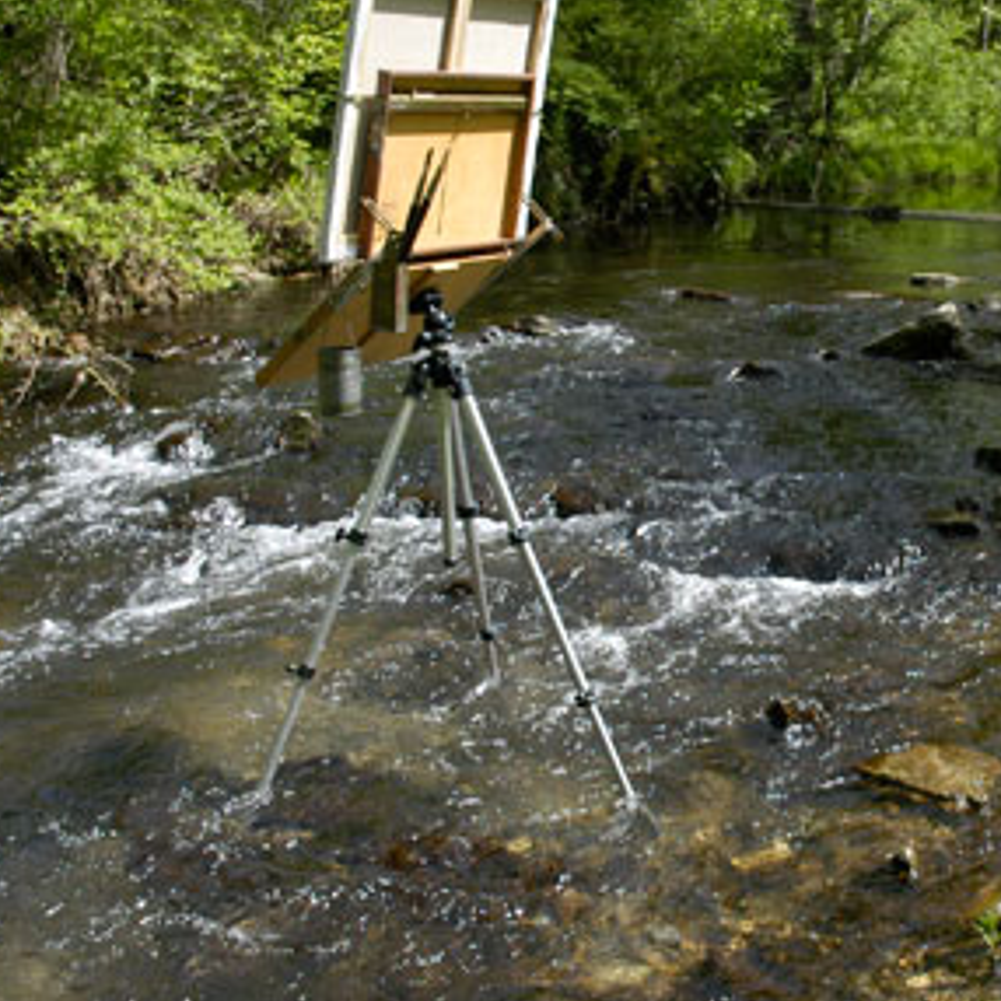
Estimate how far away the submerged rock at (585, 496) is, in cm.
818.8
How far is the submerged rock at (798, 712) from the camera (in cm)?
549.6
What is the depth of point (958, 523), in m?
7.621
